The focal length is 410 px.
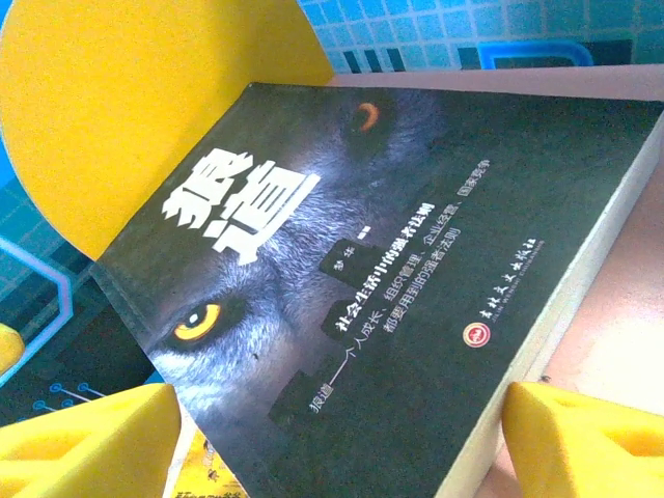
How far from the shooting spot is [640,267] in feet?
0.373

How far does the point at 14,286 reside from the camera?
0.614m

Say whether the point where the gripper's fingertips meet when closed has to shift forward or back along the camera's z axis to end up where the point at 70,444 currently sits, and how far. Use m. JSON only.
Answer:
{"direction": "back", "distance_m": 0.023}

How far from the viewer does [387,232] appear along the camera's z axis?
5.04 inches

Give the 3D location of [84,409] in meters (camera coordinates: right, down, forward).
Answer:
(-0.047, 0.030, 0.076)

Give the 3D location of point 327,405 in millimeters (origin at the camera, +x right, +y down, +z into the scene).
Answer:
(-2, 39, 104)

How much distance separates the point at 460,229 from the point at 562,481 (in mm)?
65

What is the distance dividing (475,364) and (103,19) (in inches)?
8.65

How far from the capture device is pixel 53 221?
7.93 inches

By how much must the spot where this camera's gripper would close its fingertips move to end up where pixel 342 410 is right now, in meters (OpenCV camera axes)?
(0.001, 0.005, 0.009)

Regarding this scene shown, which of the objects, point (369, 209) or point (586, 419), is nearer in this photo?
point (586, 419)

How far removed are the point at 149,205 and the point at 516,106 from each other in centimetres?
18.7

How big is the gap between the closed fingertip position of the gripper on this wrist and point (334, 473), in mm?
17

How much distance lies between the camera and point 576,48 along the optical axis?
0.381 m

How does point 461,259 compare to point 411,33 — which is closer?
point 461,259

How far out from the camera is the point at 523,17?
1.285 ft

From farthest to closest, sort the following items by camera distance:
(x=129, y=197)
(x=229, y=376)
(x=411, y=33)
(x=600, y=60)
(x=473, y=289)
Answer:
(x=411, y=33), (x=600, y=60), (x=129, y=197), (x=229, y=376), (x=473, y=289)

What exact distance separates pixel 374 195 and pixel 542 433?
88 millimetres

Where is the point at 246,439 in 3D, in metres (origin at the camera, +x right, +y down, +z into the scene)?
(-0.024, 0.051, 0.111)

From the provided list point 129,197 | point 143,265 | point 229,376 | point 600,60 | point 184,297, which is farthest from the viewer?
point 600,60

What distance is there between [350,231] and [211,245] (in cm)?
6.9

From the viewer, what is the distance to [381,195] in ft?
0.457

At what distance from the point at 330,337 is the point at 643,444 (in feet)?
0.236

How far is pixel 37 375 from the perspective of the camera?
675 millimetres

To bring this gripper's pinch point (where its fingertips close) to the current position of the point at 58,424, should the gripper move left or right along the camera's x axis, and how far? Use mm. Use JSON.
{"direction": "left", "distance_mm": 50}

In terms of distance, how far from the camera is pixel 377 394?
0.326 ft

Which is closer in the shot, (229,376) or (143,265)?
(229,376)
